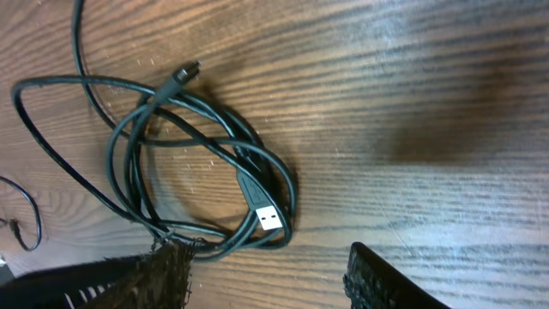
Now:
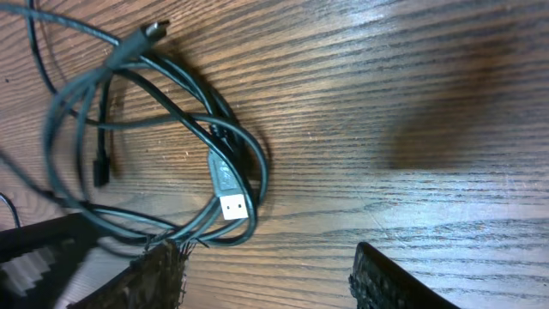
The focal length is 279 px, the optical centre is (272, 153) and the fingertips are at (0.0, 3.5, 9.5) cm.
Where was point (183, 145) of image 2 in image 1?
[208, 155]
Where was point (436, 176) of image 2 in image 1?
[464, 198]
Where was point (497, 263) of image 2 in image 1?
[525, 288]
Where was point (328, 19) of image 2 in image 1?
[363, 42]
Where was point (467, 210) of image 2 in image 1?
[496, 234]
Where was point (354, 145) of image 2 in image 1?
[382, 164]
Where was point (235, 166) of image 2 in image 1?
[261, 182]
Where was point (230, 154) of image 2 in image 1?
[255, 172]
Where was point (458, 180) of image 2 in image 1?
[487, 203]
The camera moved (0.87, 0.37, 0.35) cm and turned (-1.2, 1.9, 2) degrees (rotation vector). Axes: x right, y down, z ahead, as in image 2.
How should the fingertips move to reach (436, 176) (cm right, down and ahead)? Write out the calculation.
Same point in image 1: (464, 198)
Lens distortion: small, but the point shifts too little to triangulate reliably
Depth ≈ 10.7 cm
Right of the camera = (x - centre x) · depth / focal length = (436 - 272) · 10.7 / 279 = 6.3 cm
Down from the camera = (y - centre y) · depth / focal length = (176 - 153) · 10.7 / 279 = 0.9 cm
From the fingertips = (right, down, depth) - fingertips = (6.3, 0.9, 10.7) - (0.0, 3.5, 9.5) = (6.3, -2.6, 1.2) cm
Between the fingers? no
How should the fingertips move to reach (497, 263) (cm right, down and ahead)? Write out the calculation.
Same point in image 1: (525, 288)
Lens distortion: small
With the camera's turn undone = (525, 288) rotated by (1.2, -1.9, -2) degrees = (511, 269)
Disparity in x = 511 - 497 = 14 px
Pixels from centre = 511 - 272 = 239 px
Depth = (focal length · move right - pixels from centre · move ahead) / disparity = (279 · 0.87 - 239 · 0.35) / 14 = (242.73 - 83.65) / 14 = 159.08 / 14 = 11.4 cm
Right of the camera = (x - centre x) · depth / focal length = (497 - 272) · 11.4 / 279 = 9.2 cm
Down from the camera = (y - centre y) · depth / focal length = (263 - 153) · 11.4 / 279 = 4.5 cm
From the fingertips = (right, down, depth) - fingertips = (9.2, 4.5, 11.4) - (0.0, 3.5, 9.5) = (9.2, 1.0, 1.9) cm
Between the fingers? no
